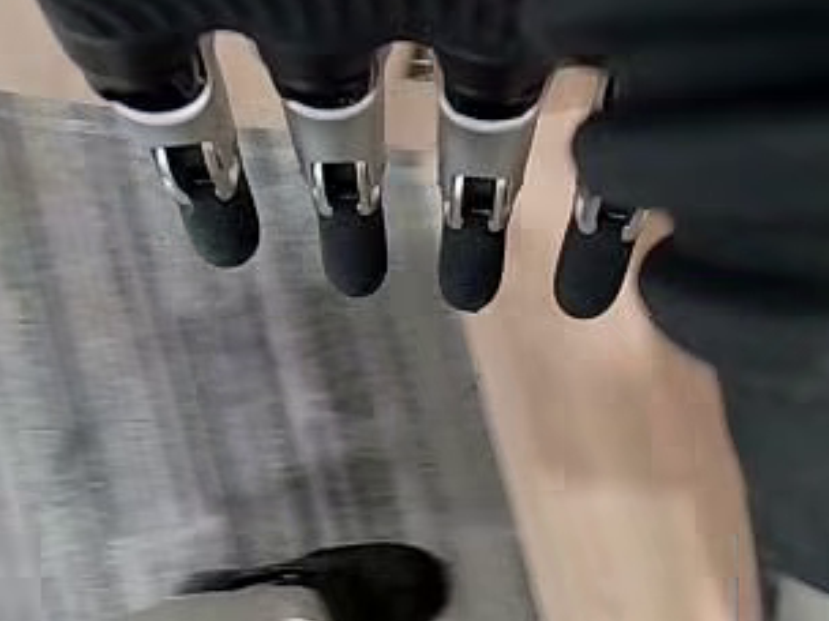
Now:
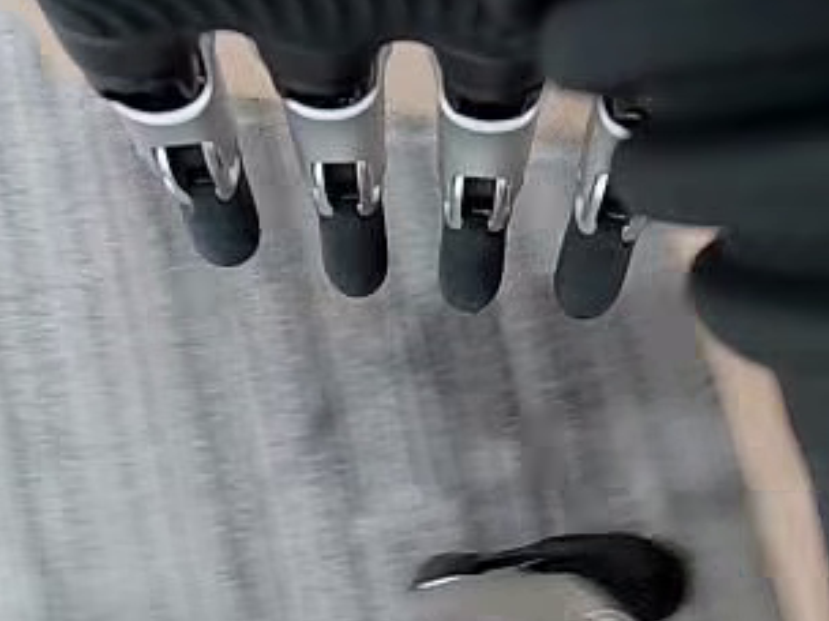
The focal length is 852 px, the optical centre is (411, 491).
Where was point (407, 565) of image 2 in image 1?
[164, 584]
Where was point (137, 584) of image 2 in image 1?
out of view
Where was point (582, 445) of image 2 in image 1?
[350, 458]
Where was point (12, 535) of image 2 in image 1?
out of view
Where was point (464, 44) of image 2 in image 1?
on the gripper
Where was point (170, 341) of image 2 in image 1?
out of view
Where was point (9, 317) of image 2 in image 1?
out of view
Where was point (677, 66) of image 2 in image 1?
on the gripper
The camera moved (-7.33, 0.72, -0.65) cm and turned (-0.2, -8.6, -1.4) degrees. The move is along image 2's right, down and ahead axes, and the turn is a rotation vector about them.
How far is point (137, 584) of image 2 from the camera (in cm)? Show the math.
In image 1: out of view, so can't triangulate
Depth ≈ 58.1 cm
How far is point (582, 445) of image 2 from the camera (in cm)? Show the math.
In image 1: (350, 458)
Lens distortion: small
Corrected for the turn = (350, 458) rotated by (0.2, 8.6, 1.4) degrees = (479, 455)
Disparity in x = 479 − 582 = -103 px
Pixels from centre = 479 − 411 = 68 px
Depth = (focal length × move right − pixels from centre × move ahead) ÷ disparity = (852 × (-7.33) − 68 × (-0.65)) ÷ (-103) = (-6245.16 − (-44.2)) ÷ (-103) = -6200.96 ÷ (-103) = 60.2 cm
